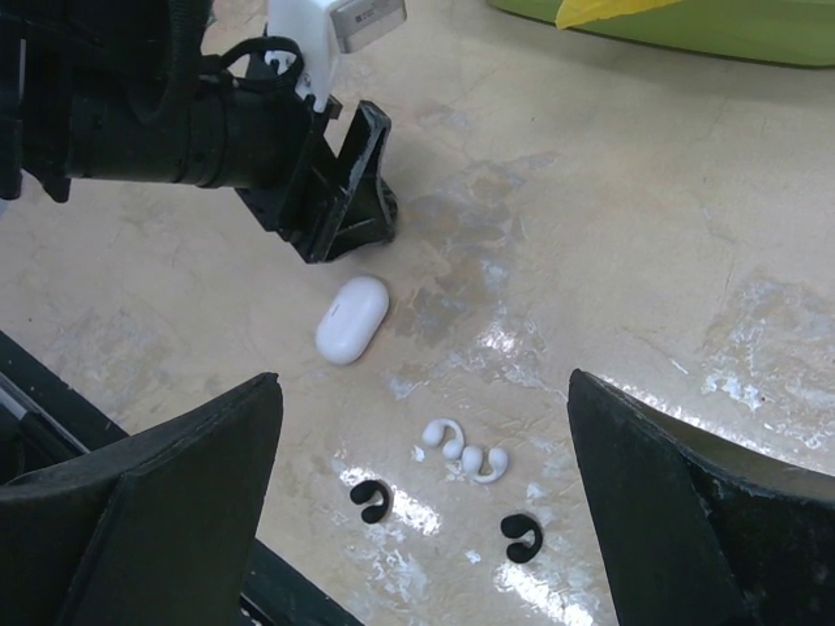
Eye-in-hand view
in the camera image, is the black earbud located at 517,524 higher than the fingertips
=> no
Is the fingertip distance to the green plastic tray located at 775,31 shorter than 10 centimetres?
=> no
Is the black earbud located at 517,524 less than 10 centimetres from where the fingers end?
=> no
